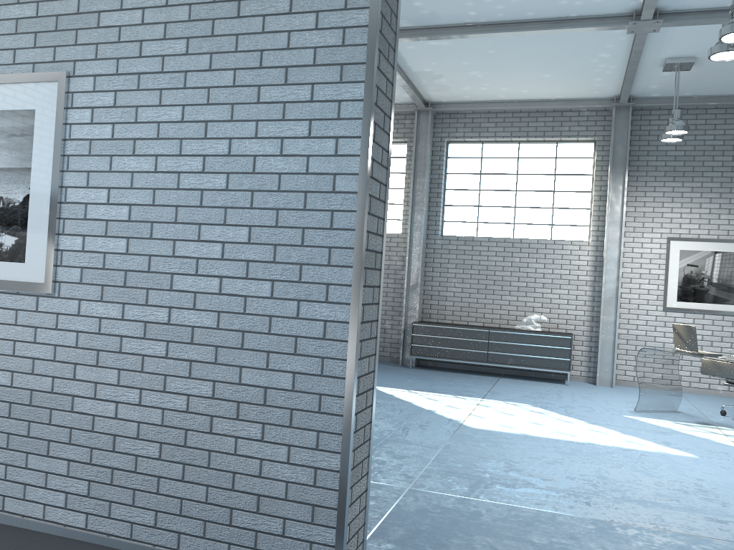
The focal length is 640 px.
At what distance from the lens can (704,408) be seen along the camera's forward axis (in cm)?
747

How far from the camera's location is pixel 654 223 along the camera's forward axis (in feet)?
29.0

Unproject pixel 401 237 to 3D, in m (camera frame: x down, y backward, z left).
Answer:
(-0.59, -9.94, -0.54)

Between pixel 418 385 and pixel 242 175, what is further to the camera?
pixel 418 385

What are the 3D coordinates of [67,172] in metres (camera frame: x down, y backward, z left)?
(-0.46, -2.88, 1.36)

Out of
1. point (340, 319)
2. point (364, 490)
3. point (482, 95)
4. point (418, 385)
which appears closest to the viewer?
point (340, 319)

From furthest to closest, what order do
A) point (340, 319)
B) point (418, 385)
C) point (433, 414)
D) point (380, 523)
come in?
point (418, 385) → point (433, 414) → point (380, 523) → point (340, 319)

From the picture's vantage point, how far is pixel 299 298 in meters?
2.51

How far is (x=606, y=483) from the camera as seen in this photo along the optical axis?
167 inches

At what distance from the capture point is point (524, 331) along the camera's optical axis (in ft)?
28.9

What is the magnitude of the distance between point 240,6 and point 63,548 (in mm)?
2121

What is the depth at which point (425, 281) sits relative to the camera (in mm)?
9810

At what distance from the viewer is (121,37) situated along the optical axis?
2809 mm

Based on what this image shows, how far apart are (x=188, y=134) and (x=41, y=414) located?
4.72 feet

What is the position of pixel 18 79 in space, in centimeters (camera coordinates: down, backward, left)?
(-91, -296, 162)

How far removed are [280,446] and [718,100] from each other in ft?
27.3

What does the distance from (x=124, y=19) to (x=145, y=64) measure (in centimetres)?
24

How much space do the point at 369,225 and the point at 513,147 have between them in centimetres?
767

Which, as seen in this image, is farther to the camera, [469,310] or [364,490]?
[469,310]

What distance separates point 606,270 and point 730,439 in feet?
11.0

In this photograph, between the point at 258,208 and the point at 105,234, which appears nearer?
the point at 258,208

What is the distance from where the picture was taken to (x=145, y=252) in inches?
108

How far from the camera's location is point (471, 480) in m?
4.11
